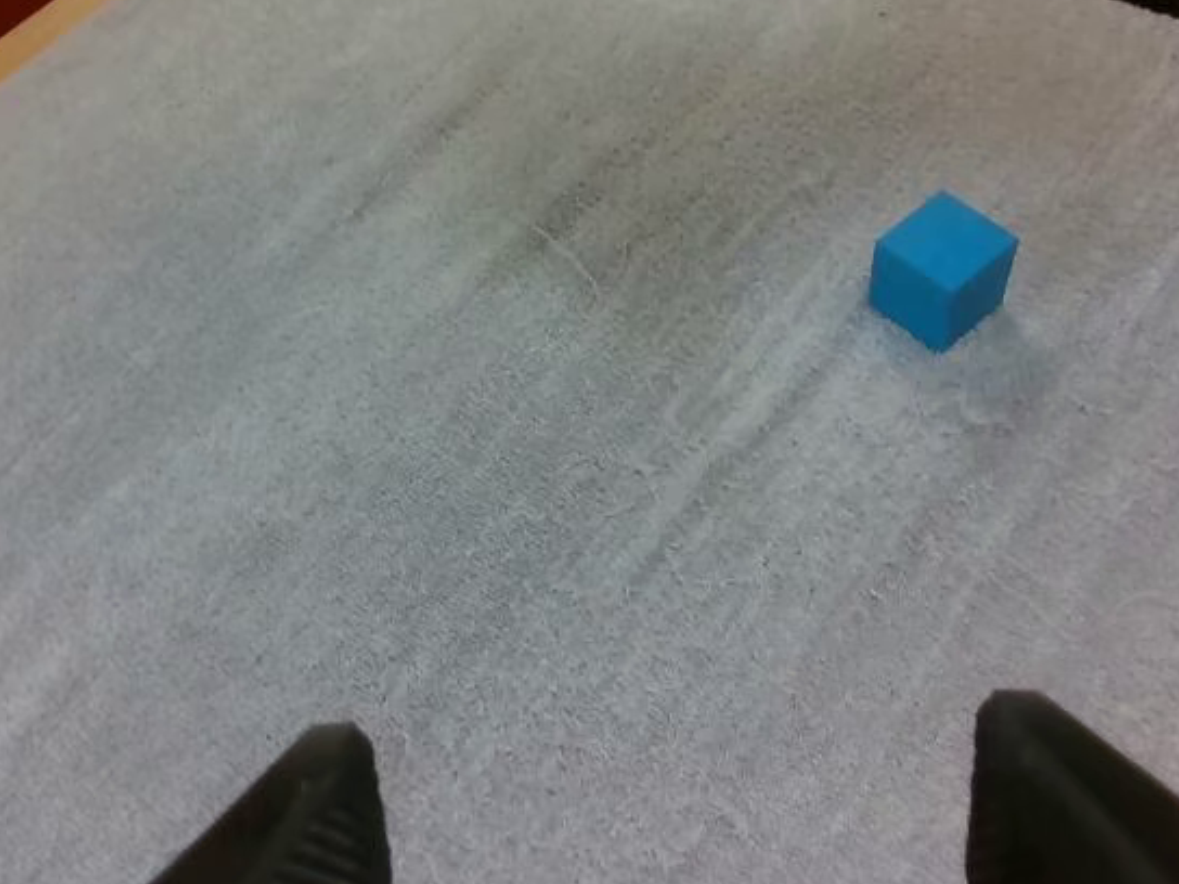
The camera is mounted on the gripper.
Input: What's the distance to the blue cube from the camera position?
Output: 0.513 m.
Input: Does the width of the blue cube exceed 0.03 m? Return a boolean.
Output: True
